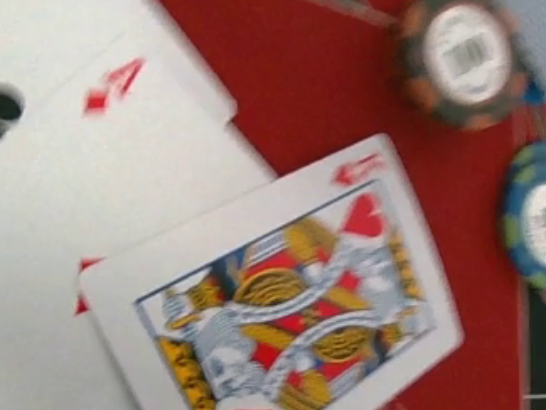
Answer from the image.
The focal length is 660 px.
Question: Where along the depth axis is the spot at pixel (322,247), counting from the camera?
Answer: 15.7 cm.

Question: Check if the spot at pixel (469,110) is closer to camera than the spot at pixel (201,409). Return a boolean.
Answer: false

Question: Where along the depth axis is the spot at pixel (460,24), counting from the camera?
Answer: The spot at pixel (460,24) sits about 17.5 cm away.

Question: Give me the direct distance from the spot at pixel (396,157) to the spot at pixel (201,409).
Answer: 8.3 cm

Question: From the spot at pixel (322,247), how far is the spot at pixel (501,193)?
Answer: About 6.9 cm apart.

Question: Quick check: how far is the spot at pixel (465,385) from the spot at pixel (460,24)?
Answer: Looks like 9.8 cm.

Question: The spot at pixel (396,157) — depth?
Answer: Approximately 17.6 cm.

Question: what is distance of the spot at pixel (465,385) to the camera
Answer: Approximately 17.5 cm.

